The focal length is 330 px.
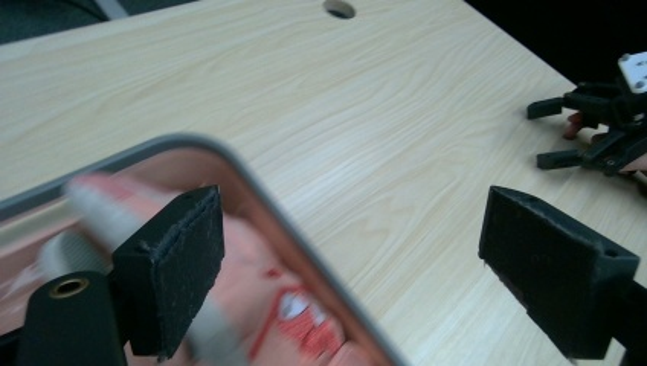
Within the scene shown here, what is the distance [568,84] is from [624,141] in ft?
0.68

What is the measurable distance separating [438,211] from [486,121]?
0.17 m

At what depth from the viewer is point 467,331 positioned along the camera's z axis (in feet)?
0.90

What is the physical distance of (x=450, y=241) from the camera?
317mm

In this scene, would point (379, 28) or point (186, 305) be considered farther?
point (379, 28)

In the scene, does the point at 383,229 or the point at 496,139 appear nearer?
the point at 383,229

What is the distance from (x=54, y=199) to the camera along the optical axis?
6.74 inches

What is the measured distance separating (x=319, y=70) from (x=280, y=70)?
0.161 feet

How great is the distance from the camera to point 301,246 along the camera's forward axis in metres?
0.20

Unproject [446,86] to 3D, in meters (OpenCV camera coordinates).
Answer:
(0.168, -0.130, 0.444)

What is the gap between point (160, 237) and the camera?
0.216ft

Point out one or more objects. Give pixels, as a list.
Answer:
- packets (295, 324)

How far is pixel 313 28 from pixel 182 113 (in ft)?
0.72

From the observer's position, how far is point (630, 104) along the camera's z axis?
34.6 centimetres

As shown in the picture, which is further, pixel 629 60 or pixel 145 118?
pixel 629 60

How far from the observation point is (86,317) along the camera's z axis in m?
0.05

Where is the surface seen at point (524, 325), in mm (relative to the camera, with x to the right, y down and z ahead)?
(179, 127, 291)

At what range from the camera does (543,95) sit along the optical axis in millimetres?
491
